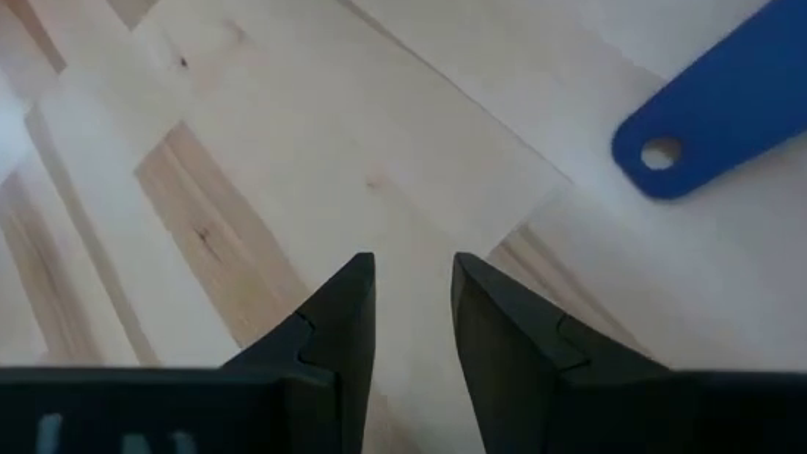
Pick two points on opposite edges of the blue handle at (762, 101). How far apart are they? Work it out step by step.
Real size ≈ 3.1 cm
Opposite edges: (715, 45), (791, 137)
Size in the image = √((791 - 715)² + (137 - 45)²) = 119 px
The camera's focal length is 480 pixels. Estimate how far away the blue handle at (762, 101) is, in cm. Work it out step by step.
Distance from the camera = focal length × real size / size in the image = 480 × 3.1 / 119 = 12.5 cm
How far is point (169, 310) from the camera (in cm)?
20.7
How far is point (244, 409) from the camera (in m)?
0.03
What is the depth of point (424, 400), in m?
0.16
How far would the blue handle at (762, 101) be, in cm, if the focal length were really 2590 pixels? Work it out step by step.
Distance from the camera = focal length × real size / size in the image = 2590 × 3.1 / 119 = 67.5 cm
